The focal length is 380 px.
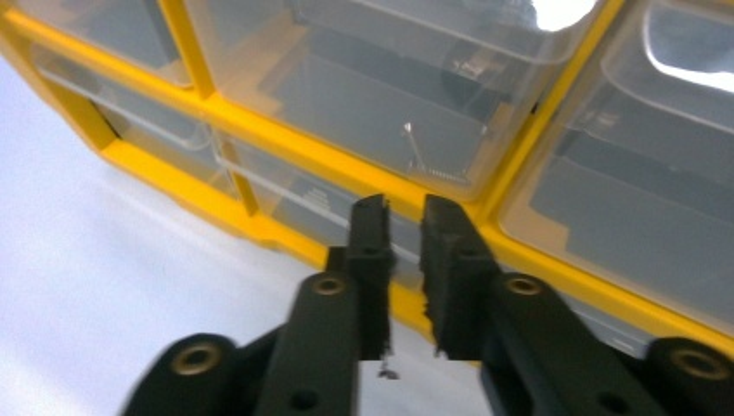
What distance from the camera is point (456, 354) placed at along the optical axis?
81mm

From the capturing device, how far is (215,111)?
0.154 meters

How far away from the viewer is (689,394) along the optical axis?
2.02 inches

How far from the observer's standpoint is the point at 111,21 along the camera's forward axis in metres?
0.155

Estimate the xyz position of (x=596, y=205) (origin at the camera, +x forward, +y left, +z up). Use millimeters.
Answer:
(104, -64, 1)

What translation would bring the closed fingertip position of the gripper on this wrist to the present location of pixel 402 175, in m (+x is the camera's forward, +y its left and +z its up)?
(0.026, -0.004, 0.018)

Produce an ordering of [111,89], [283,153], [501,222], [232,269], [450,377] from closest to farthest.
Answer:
[501,222] < [283,153] < [111,89] < [450,377] < [232,269]

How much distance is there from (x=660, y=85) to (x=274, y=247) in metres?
0.215

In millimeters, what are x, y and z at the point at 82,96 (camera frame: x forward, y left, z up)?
(229, 175, 68)

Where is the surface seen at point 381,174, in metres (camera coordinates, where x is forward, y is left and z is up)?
(0.141, -0.006, 0.012)

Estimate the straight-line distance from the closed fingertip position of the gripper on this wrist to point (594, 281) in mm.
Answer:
70

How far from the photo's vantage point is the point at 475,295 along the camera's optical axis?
7.6 cm

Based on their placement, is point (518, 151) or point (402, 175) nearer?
point (518, 151)

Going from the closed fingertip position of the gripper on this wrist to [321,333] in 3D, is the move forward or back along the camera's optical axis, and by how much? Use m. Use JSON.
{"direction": "back", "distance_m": 0.053}

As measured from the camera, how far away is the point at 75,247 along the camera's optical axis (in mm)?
248

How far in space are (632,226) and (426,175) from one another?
0.062 metres

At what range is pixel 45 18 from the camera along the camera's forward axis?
0.172 m

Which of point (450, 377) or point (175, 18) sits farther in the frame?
point (450, 377)

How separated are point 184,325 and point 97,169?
146 mm

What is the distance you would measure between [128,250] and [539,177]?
25.4cm

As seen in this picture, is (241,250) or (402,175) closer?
(402,175)

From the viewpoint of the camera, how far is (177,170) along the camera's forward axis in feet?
0.823

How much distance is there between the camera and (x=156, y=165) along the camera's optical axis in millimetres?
253

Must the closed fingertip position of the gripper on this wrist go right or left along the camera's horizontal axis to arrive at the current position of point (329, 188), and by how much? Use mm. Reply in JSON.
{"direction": "left", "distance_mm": 24}

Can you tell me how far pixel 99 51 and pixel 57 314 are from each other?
161 mm

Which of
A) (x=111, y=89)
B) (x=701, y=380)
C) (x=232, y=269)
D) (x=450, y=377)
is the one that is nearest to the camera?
(x=701, y=380)

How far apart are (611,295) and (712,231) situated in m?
0.037
